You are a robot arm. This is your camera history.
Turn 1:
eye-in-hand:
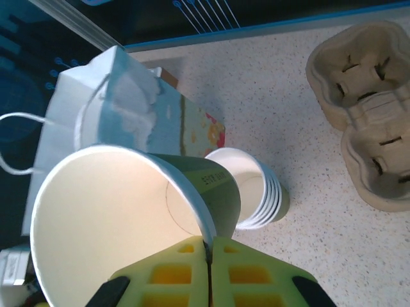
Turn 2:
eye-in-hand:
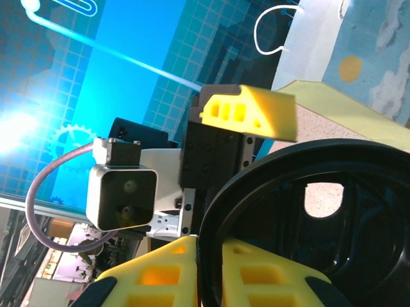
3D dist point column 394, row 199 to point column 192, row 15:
75.1 cm
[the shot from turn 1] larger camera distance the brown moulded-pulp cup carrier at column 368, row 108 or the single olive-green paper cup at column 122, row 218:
the brown moulded-pulp cup carrier
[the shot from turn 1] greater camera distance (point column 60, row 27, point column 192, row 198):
point column 60, row 27
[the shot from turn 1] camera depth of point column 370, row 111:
27.1 cm
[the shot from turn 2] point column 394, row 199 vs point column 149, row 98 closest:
point column 394, row 199
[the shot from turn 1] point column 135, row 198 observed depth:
15.4 cm
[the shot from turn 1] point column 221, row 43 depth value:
55.9 cm
